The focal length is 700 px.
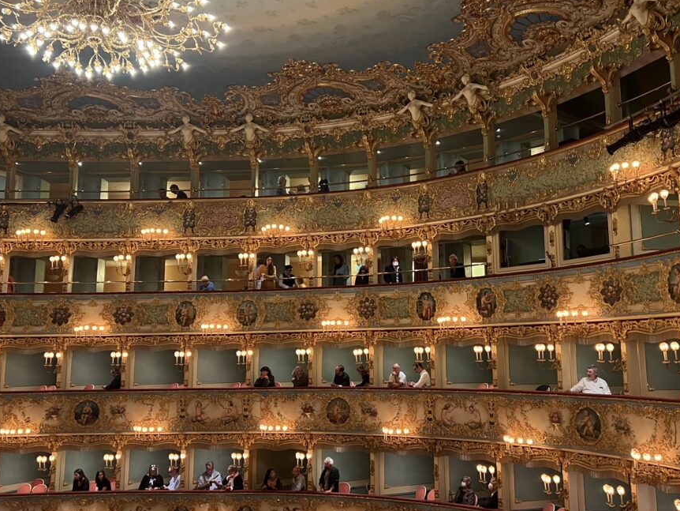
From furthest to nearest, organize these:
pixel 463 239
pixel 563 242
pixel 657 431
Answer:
pixel 463 239 > pixel 563 242 > pixel 657 431

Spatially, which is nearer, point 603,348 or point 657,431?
point 657,431

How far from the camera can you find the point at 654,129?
1308 cm

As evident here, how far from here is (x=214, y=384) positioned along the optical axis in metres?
23.9

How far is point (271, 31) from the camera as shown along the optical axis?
17.8m

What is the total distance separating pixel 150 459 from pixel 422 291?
35.7ft

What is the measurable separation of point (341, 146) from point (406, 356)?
24.3 ft

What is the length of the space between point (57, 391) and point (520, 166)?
51.0 ft

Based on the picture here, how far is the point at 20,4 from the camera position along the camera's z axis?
12195mm

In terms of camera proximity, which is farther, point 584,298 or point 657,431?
point 584,298

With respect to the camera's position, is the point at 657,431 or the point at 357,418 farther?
the point at 357,418

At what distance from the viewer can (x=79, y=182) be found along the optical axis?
26.6 metres

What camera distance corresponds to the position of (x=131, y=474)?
75.8ft

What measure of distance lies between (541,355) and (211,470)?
1058cm

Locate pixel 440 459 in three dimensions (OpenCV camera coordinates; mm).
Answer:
(2856, 5754, 19825)

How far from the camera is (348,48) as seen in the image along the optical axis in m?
18.7

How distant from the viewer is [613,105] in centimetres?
1688

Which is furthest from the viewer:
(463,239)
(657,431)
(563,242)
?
(463,239)

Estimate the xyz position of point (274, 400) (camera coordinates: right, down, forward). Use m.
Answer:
(-1.98, 4.38, 21.49)

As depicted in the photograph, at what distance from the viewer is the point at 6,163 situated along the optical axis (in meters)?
24.9

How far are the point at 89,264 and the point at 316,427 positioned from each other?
10.9 meters

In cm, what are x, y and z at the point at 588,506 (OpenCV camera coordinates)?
(593, 599, 1658)

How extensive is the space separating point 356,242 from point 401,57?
6.23 m
